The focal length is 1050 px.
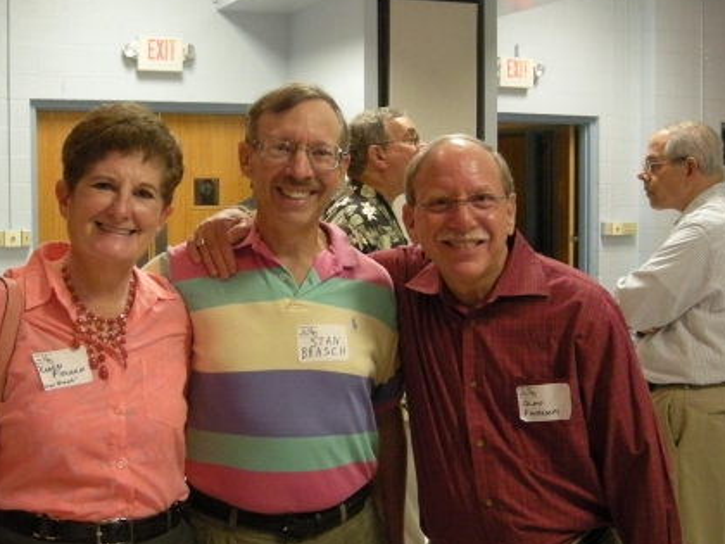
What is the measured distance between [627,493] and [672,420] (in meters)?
1.42

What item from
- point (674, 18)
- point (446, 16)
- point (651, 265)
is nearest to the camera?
point (651, 265)

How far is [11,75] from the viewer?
753 centimetres

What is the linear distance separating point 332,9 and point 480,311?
5.80 meters

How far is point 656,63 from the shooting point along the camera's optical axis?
379 inches

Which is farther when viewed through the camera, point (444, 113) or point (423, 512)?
point (444, 113)

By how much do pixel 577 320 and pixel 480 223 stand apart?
0.81 ft

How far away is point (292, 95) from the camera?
6.58ft

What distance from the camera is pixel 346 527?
1987mm

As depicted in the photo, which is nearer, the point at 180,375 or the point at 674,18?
the point at 180,375

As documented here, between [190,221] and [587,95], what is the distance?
3.87m

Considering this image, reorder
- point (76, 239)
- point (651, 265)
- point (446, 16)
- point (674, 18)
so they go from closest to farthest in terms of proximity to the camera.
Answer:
point (76, 239) → point (651, 265) → point (446, 16) → point (674, 18)

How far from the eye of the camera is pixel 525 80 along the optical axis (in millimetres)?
9269

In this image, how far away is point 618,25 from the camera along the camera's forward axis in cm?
971

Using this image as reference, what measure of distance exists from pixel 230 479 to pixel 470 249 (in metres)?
0.61

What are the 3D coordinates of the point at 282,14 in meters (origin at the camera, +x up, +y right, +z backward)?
(2.05, -0.64, -8.29)

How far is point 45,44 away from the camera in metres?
7.57

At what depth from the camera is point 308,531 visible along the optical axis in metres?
1.93

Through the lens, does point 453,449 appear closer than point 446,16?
Yes

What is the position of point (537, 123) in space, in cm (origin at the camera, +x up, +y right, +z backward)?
(136, 160, -966)

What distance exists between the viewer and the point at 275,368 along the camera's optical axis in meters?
1.93

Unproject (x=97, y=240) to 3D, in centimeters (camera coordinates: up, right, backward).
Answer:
(5, -46, -179)

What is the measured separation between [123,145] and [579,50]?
8283mm
